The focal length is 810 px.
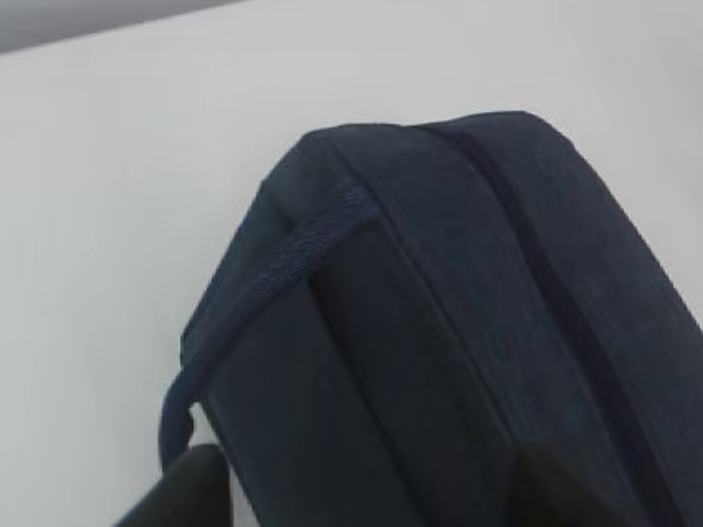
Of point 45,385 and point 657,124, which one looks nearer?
point 45,385

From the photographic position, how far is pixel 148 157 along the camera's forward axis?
47.8 centimetres

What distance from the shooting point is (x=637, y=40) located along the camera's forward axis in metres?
0.597

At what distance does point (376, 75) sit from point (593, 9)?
18.5 cm

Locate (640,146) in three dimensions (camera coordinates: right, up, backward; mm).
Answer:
(195, 79, -548)

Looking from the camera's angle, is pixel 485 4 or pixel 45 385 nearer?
pixel 45 385

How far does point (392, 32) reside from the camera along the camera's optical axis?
0.560m

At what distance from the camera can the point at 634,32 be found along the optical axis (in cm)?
60.1

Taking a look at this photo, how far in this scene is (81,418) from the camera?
0.397 meters

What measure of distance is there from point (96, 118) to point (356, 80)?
16.5 centimetres

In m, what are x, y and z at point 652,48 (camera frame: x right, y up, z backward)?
(0.219, 0.156, -0.596)

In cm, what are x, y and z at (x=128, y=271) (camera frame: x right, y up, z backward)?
(-12.1, -0.5, -44.1)

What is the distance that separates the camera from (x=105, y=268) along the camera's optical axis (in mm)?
438

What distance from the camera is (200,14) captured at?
0.534 metres

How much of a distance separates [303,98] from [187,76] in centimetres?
7.3

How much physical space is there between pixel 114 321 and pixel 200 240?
2.63 inches

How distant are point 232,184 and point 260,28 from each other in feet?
0.407

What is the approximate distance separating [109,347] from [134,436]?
49 millimetres

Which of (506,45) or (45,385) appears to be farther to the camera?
(506,45)

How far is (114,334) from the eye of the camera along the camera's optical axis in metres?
0.423

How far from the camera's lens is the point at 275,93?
1.703 ft
